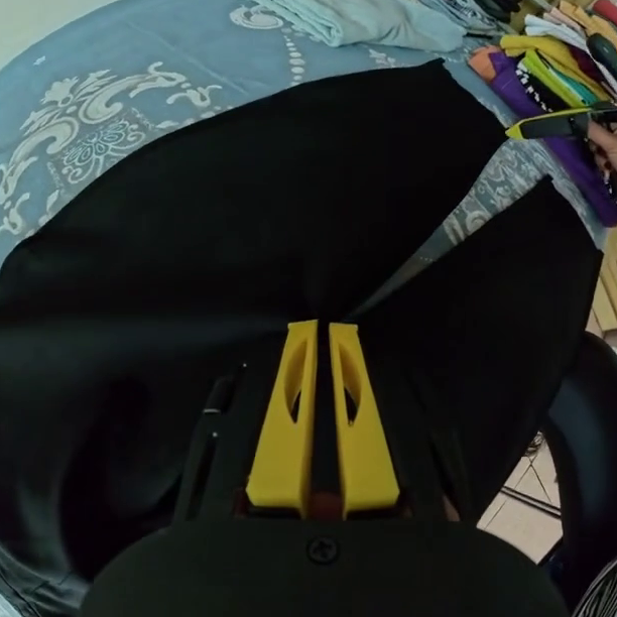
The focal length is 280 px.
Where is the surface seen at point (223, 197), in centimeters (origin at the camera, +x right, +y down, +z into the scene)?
(-9.2, -12.1, 28.8)

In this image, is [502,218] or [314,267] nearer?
[314,267]

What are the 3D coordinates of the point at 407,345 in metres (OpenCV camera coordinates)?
(0.098, 0.035, 0.269)

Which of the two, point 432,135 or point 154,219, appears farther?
point 432,135

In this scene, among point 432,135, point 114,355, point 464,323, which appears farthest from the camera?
point 432,135

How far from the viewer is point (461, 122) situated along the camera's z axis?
390 millimetres

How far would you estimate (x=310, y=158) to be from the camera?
32.3 centimetres

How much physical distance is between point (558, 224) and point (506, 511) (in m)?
1.441

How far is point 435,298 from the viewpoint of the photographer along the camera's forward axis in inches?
11.38

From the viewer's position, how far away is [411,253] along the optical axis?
0.301m

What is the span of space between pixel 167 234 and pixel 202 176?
0.258 feet

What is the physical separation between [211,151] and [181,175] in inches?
1.84

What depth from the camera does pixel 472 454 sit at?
0.256 metres

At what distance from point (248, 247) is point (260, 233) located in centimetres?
2.0

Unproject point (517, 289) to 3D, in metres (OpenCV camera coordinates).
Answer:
(0.281, -0.031, 0.320)

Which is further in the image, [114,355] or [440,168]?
[440,168]

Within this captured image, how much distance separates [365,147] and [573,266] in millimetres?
415

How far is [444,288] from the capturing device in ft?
0.967

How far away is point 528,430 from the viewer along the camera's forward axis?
28.1cm

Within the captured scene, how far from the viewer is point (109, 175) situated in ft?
0.892

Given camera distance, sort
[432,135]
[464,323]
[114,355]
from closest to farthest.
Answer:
[114,355], [464,323], [432,135]

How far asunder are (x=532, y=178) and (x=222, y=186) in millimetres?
540

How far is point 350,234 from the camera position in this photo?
0.306m
